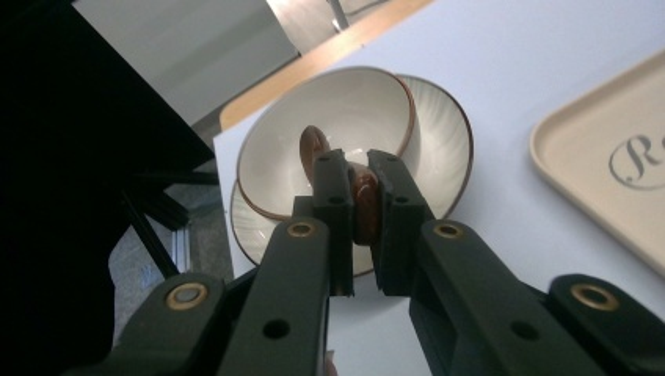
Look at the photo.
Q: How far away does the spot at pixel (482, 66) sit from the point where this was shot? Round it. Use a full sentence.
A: The z-distance from the camera to the spot at pixel (482, 66) is 28 cm.
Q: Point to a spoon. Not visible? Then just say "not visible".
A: (361, 195)
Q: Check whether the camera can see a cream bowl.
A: Yes.
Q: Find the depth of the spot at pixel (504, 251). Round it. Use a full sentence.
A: The spot at pixel (504, 251) lies at roughly 19 cm from the camera.
